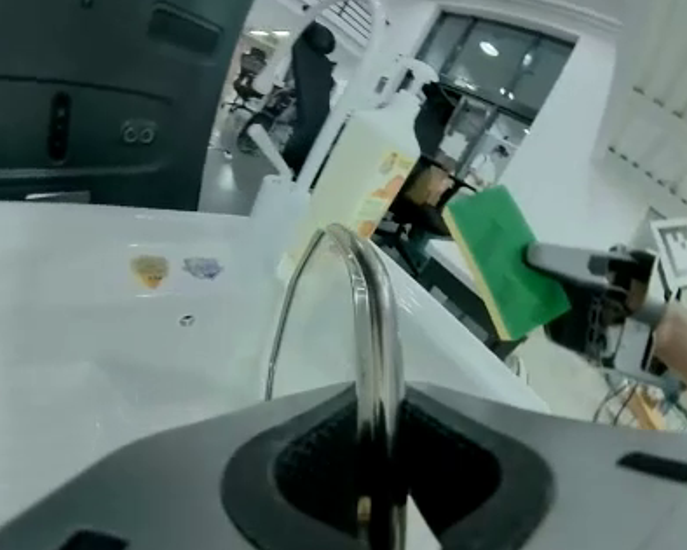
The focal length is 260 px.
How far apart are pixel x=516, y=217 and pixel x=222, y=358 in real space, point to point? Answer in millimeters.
376 millimeters or so.
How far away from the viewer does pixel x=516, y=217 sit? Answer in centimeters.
Around 22.0 centimeters.
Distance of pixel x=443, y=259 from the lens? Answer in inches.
Estimated at 30.5 inches.
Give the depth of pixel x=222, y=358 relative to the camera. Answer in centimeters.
I'd estimate 32.2 centimeters.
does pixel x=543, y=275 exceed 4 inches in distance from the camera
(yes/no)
yes
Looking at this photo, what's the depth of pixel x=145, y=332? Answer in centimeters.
It's about 23.2 centimeters away.
